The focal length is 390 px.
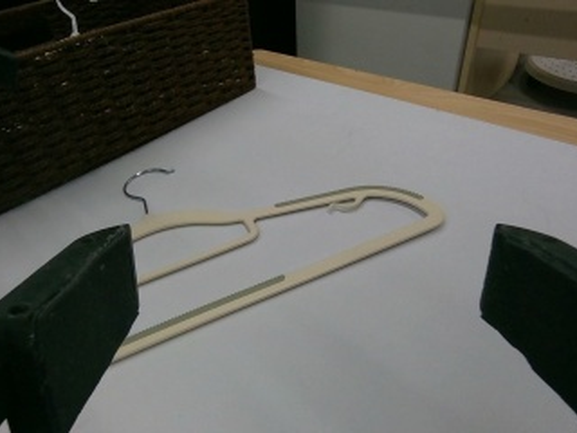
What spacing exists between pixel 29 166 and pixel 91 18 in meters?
0.332

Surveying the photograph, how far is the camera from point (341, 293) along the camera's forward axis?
0.847ft

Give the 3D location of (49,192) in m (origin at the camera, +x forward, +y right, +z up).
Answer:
(0.380, -0.238, 0.024)

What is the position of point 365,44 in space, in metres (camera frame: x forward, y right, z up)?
(1.534, 0.297, 0.671)

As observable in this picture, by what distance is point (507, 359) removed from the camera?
0.215m

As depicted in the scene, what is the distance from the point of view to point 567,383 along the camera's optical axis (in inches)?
3.03

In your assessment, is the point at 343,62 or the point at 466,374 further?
the point at 343,62

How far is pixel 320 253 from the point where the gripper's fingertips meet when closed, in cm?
17.6

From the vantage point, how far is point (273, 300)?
0.258 meters

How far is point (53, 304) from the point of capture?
61mm

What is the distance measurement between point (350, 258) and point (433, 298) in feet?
0.194

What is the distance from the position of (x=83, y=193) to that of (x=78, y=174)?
0.032m

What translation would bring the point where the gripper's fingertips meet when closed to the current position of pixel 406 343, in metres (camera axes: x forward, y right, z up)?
(0.115, 0.063, -0.067)

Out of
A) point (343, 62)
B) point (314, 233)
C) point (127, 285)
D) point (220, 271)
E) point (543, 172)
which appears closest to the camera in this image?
point (127, 285)

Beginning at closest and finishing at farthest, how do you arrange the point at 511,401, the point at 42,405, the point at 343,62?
the point at 42,405 < the point at 511,401 < the point at 343,62

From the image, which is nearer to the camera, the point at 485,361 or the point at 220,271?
the point at 485,361

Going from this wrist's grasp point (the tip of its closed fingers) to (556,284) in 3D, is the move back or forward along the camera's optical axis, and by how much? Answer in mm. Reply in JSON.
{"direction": "back", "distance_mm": 35}

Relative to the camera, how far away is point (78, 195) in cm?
37.0

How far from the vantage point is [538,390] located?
20.2cm

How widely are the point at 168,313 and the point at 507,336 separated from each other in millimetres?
214

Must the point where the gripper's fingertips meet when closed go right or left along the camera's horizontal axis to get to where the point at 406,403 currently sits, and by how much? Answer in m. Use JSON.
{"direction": "right", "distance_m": 0.056}

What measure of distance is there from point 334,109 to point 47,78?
0.293 m

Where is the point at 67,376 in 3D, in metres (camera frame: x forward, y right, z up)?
(0.064, -0.037, -0.027)

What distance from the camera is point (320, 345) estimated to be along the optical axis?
0.757ft

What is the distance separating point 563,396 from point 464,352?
0.507 feet

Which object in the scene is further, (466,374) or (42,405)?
(466,374)

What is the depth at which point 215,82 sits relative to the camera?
1.531 feet
